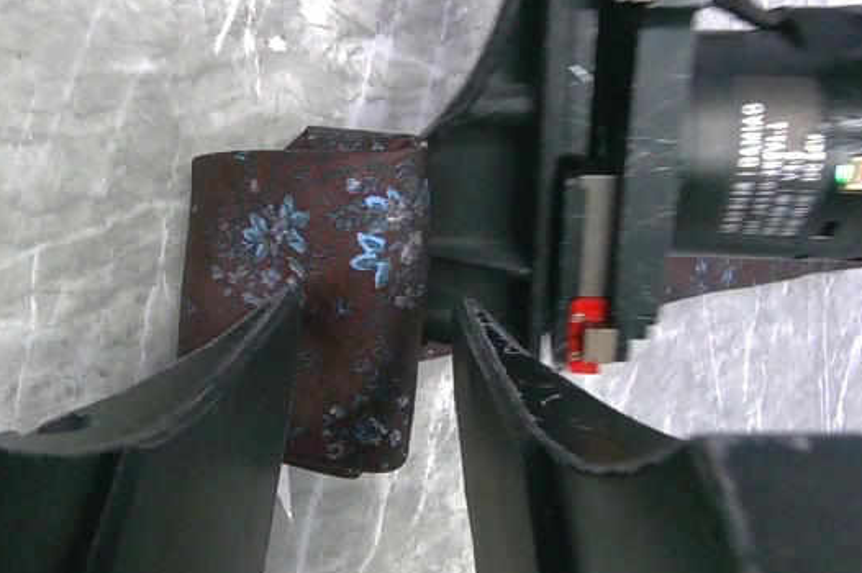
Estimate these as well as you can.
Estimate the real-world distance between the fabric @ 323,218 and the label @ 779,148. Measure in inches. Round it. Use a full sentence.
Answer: In the real scene, the fabric @ 323,218 and the label @ 779,148 are separated by 4in, point to point.
